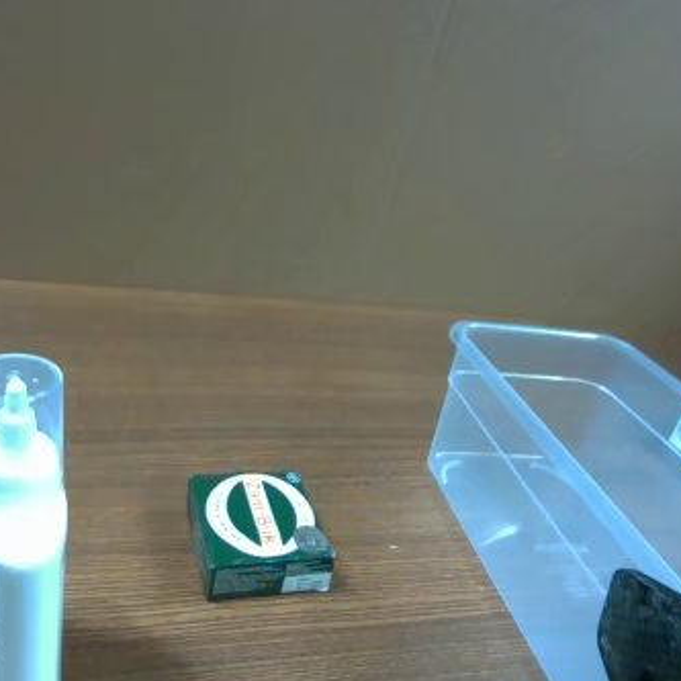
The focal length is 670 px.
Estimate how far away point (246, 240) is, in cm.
60.3
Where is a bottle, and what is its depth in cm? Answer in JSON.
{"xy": [13, 385], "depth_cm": 20.4}
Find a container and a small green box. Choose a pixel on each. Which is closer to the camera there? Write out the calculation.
Container: pixel (581, 500), depth ≈ 27.8 cm
Small green box: pixel (264, 551), depth ≈ 31.7 cm
Comparison: 27.8 < 31.7
Closer to the camera: container
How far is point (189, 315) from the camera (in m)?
0.57
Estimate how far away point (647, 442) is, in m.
0.41
